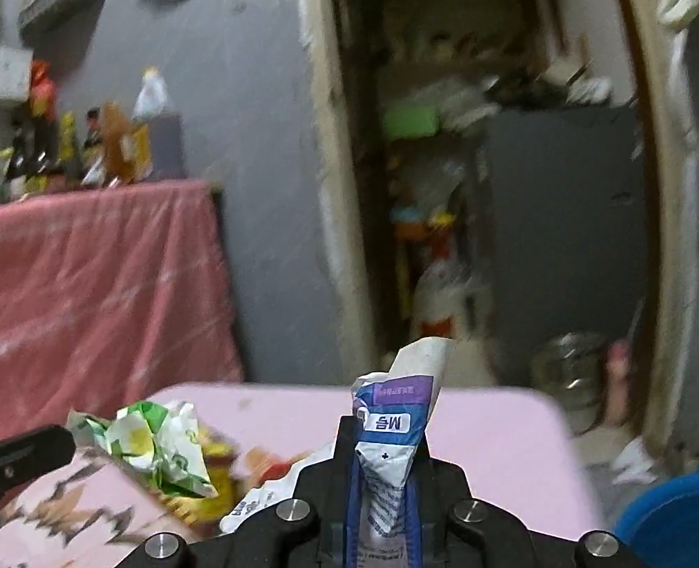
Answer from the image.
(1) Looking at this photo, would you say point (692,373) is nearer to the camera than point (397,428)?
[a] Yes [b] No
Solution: b
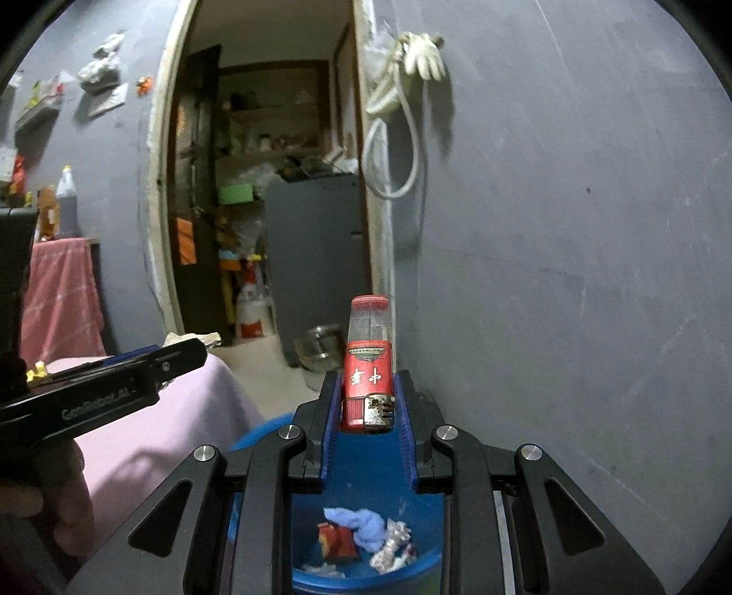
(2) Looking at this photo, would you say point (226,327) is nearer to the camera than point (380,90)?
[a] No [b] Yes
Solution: a
